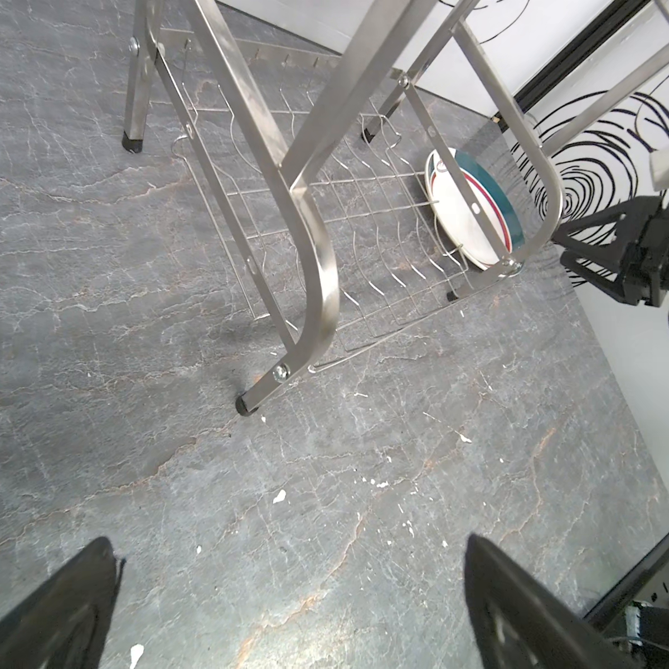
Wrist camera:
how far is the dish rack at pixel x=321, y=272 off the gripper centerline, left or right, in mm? 15 millimetres to the right.
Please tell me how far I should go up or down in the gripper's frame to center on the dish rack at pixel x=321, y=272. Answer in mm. 37 millimetres up.
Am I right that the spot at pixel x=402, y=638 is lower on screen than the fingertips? Yes.
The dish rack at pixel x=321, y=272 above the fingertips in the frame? Yes.
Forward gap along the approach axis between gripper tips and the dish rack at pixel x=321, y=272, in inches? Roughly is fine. Roughly 4 inches.
